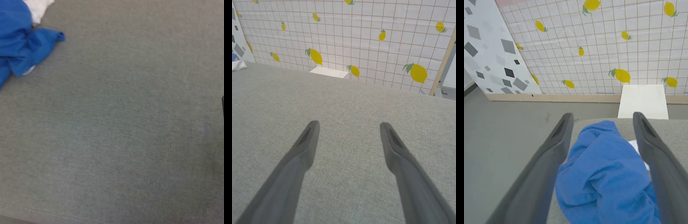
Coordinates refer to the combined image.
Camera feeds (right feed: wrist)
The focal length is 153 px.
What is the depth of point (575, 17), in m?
0.613
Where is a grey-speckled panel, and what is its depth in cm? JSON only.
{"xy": [476, 40], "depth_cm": 77.8}
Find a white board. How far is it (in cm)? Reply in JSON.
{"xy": [644, 101], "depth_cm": 67.1}
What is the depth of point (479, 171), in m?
0.711
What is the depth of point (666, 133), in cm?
31.4
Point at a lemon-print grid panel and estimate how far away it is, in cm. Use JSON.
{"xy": [647, 46], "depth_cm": 63.0}
